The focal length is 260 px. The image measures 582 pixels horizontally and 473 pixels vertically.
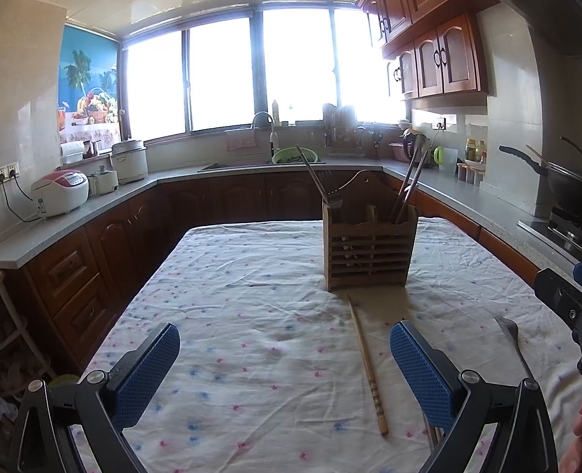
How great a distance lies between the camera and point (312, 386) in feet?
0.791

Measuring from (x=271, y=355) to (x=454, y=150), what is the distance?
1.492m

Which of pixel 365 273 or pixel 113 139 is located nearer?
pixel 365 273

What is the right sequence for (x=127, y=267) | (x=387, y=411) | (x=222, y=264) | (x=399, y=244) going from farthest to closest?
(x=127, y=267) → (x=222, y=264) → (x=399, y=244) → (x=387, y=411)

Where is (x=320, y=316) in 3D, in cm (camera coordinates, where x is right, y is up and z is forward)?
(4.2, -11.3, 35.0)

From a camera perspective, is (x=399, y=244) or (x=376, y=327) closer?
(x=376, y=327)

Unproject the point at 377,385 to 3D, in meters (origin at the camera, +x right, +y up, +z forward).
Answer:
(0.097, -0.161, 0.235)

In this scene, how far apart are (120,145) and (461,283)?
6.324ft

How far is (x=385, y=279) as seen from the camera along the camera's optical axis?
0.407 meters

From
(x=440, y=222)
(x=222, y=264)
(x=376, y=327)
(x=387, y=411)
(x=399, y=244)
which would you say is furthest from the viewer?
(x=440, y=222)

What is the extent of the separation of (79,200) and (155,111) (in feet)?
4.708

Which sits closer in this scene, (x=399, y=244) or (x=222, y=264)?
(x=399, y=244)

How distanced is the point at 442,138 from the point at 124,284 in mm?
2224

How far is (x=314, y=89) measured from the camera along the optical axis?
1.937m

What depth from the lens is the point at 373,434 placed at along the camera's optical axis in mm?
179

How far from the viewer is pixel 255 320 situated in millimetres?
347

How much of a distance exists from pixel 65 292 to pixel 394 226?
1094mm

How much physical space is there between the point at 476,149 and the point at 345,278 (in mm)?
1336

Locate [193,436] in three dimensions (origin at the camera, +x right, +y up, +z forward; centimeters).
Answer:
(-9.2, -19.2, 17.7)

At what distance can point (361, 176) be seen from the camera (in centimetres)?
40.6

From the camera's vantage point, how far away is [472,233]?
2.157 feet

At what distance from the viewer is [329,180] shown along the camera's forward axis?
1481mm

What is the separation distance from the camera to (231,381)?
9.77 inches
